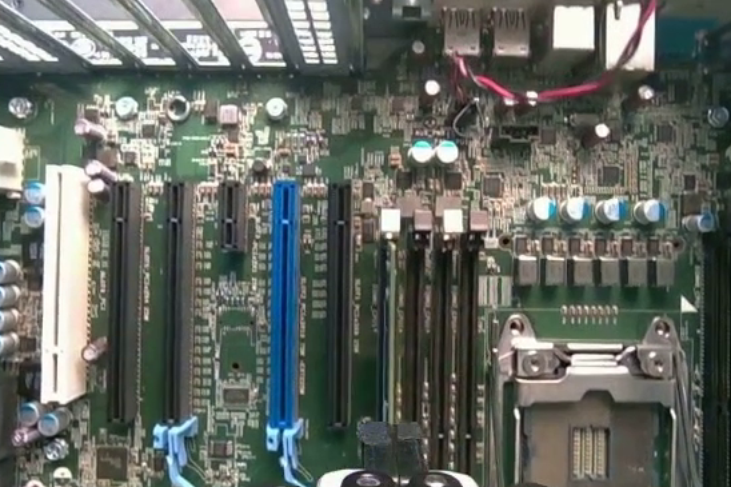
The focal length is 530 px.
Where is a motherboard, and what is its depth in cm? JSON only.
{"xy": [270, 263], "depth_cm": 20.4}
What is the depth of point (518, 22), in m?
0.188
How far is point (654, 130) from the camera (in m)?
0.205
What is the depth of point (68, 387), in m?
0.191
